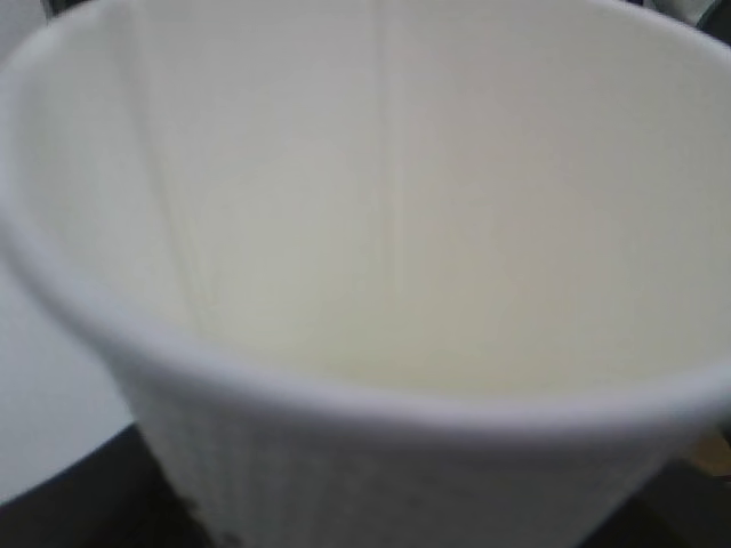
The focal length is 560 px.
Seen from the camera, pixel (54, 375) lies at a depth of 32 cm.
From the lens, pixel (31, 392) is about 31 cm away.
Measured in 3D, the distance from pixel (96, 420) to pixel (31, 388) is 5 cm.
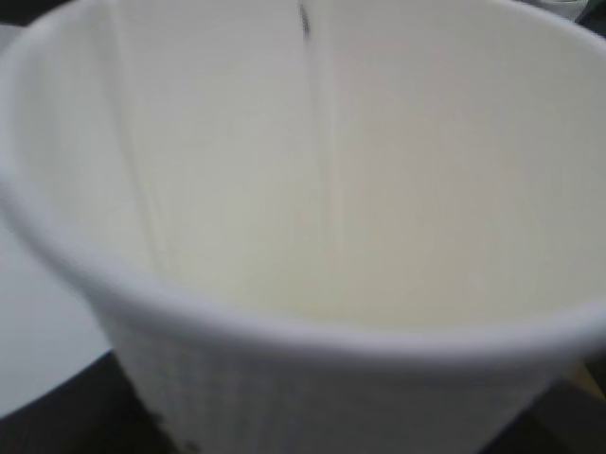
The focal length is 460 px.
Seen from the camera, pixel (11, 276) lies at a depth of 36 cm.
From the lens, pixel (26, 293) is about 35 cm away.
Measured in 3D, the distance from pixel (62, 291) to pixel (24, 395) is 9 cm.
